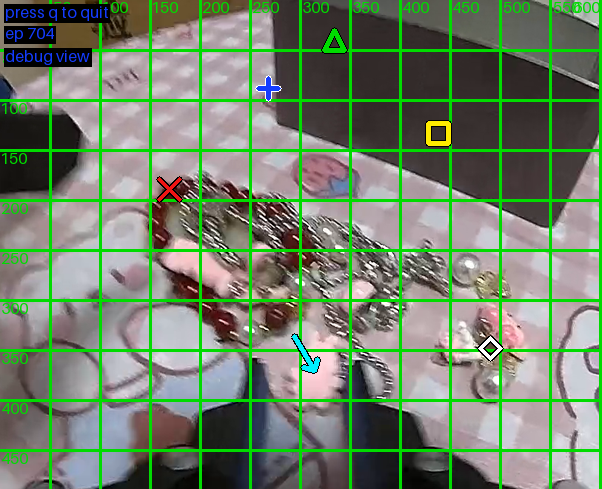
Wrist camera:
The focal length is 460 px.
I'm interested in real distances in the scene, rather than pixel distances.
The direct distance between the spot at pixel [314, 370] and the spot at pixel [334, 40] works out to 5.0 inches.
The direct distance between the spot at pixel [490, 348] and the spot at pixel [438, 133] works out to 3.4 inches.
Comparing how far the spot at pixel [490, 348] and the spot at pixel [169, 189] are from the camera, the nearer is the spot at pixel [490, 348].
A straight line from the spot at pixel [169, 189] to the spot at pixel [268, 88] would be 4.2 inches long.
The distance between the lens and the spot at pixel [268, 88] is 9.6 inches.
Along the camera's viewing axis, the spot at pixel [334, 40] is 6.7 inches out.
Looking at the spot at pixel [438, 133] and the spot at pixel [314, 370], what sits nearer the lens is the spot at pixel [314, 370].
